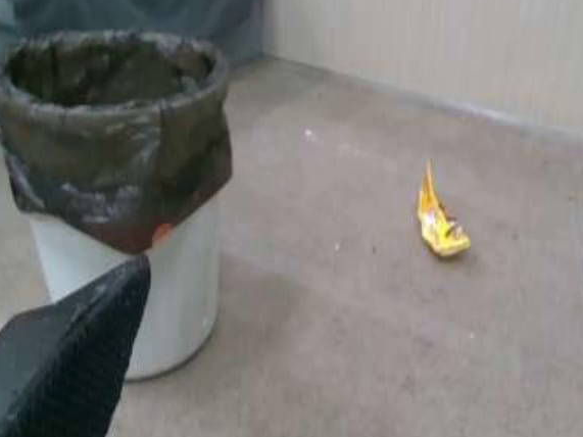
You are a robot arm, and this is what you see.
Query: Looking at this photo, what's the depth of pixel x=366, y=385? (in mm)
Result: I'd say 641 millimetres.
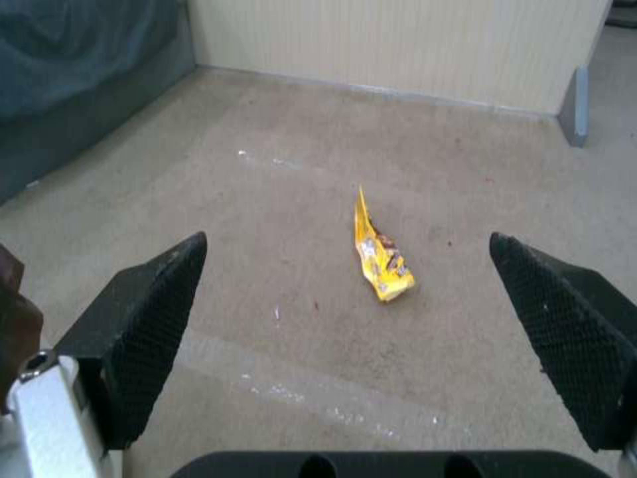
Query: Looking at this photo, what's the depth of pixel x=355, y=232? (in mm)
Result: I'd say 633 millimetres.
